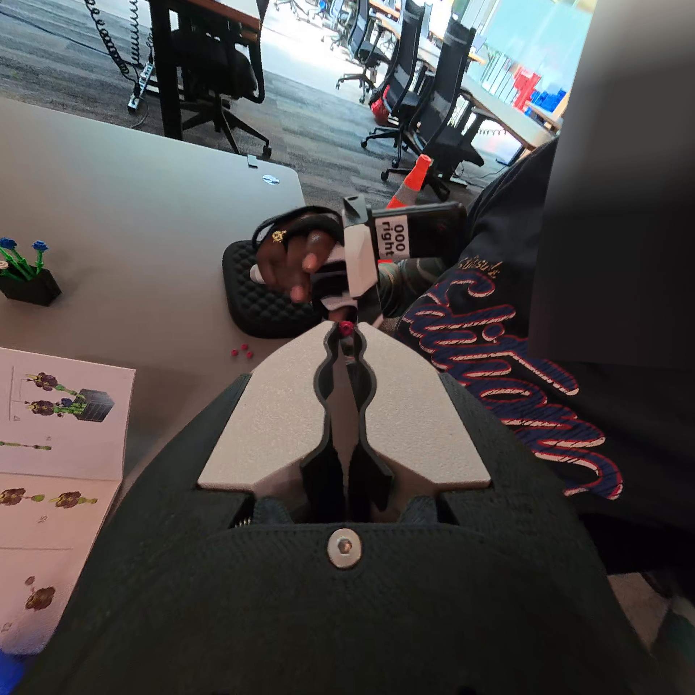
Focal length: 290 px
depth at the black pot at (26, 274) = 1.0 ft.
further back: the spot at pixel (403, 111) or the open instruction booklet at (56, 451) = The spot at pixel (403, 111).
camera-to-table at (131, 210) distance = 1.4 ft.
the spot at pixel (172, 188) distance from viewpoint = 1.6 ft.
camera-to-spot at pixel (380, 120) distance = 11.3 ft.
the spot at pixel (309, 69)/the spot at pixel (351, 60) farther from lens = The spot at pixel (351, 60).
farther of the spot at pixel (516, 101) and the spot at pixel (139, 383) = The spot at pixel (516, 101).
